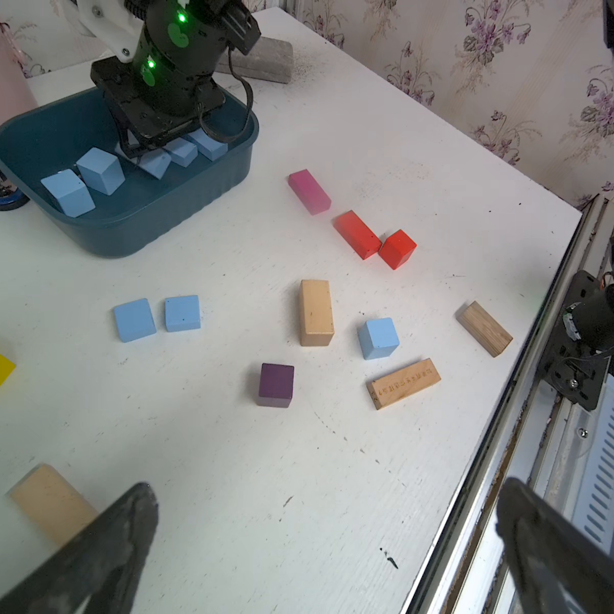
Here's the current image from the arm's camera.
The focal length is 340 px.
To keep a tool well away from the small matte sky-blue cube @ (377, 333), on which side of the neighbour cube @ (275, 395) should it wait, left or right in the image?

left

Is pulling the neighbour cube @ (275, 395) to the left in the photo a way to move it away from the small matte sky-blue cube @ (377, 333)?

yes

